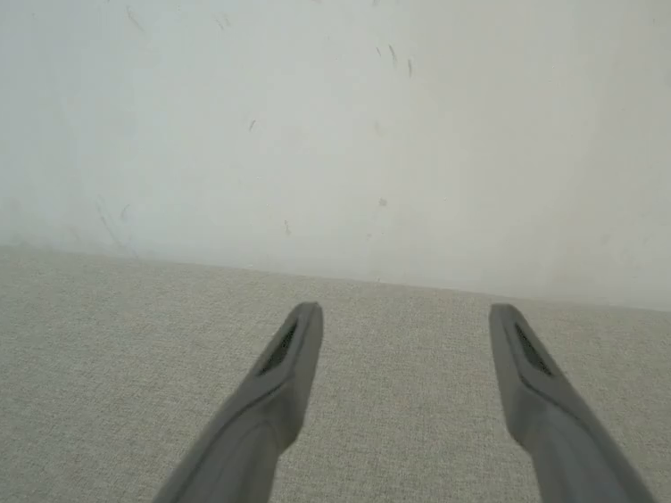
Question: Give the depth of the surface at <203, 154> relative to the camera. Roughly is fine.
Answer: 56cm

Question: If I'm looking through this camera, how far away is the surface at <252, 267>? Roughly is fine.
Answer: 63cm

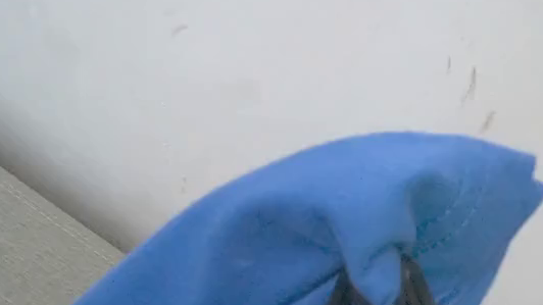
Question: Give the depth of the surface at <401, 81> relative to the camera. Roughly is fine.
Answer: 25cm

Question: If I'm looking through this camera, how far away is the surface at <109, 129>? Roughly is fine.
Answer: 41cm

